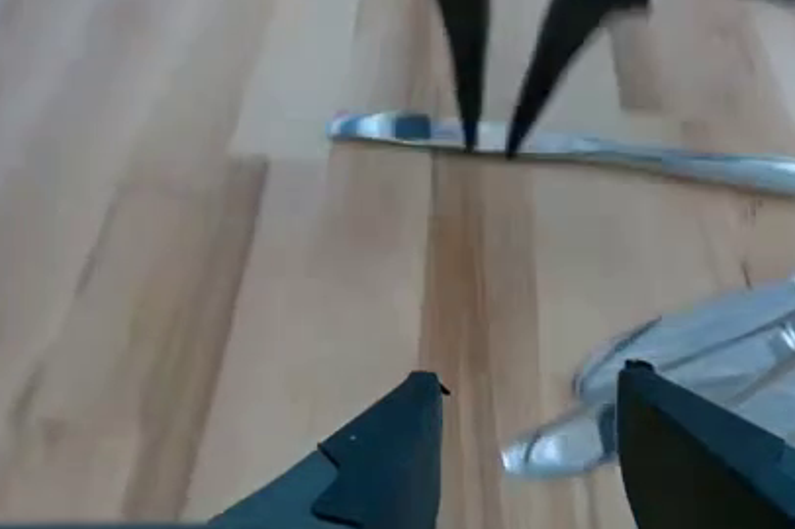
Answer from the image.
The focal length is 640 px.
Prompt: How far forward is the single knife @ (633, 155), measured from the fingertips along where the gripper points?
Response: 20.9 cm

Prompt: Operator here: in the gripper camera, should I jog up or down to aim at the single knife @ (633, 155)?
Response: up

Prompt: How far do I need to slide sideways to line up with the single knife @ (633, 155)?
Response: 6.3 cm to the right

